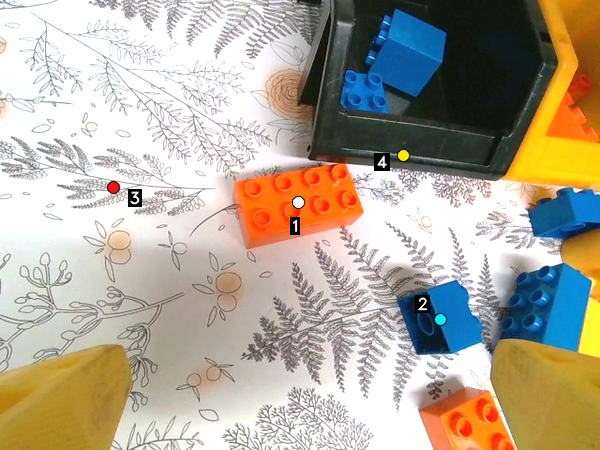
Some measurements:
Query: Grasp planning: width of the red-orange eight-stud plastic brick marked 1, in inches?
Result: 1.4 inches.
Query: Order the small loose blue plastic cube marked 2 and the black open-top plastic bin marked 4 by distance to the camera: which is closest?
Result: The small loose blue plastic cube.
